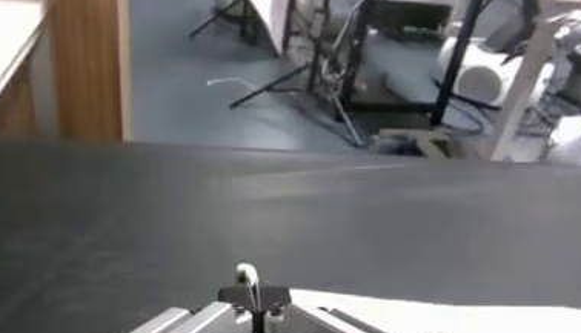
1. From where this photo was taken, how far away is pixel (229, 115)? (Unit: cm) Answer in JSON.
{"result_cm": 230.4}
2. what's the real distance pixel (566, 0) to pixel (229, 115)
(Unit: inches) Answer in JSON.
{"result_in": 53.6}
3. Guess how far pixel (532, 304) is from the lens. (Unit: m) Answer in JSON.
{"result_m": 0.346}
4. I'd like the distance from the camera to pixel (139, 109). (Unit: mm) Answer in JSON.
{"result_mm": 2238}
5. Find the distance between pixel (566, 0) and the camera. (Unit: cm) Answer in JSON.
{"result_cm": 139.3}
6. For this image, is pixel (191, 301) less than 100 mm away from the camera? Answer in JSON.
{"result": false}
